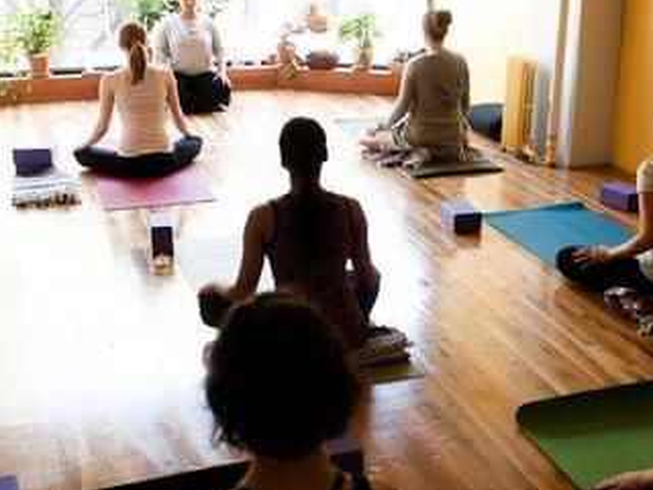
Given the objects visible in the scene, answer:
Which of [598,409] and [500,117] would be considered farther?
[500,117]

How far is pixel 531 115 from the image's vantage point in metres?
6.08

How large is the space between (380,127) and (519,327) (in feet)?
8.76

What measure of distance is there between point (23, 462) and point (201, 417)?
516mm

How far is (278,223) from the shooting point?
9.85ft

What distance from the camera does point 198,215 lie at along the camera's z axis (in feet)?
16.4

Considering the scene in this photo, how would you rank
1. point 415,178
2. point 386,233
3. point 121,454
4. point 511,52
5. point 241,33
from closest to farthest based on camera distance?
1. point 121,454
2. point 386,233
3. point 415,178
4. point 511,52
5. point 241,33

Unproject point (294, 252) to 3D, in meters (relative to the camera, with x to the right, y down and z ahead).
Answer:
(-0.10, 0.02, 3.03)

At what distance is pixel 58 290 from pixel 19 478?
55.7 inches

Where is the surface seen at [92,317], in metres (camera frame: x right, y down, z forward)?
(-0.88, 0.27, 3.79)

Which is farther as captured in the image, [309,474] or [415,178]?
[415,178]

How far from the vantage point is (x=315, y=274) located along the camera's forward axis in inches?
121

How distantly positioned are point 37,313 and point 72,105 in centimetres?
419

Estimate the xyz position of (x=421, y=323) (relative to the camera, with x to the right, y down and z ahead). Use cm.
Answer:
(36, 30, 368)

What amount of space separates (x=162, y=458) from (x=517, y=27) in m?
4.83

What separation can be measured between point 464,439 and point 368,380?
0.48 metres

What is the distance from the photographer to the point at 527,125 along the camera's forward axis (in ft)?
20.1

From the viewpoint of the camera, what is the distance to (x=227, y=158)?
6118mm

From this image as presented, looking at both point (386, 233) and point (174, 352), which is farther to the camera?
point (386, 233)

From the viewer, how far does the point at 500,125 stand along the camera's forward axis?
6.52 metres

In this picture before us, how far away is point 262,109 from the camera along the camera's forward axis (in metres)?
7.53

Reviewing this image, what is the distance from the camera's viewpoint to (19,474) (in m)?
2.76

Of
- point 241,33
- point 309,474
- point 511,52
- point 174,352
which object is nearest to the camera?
point 309,474
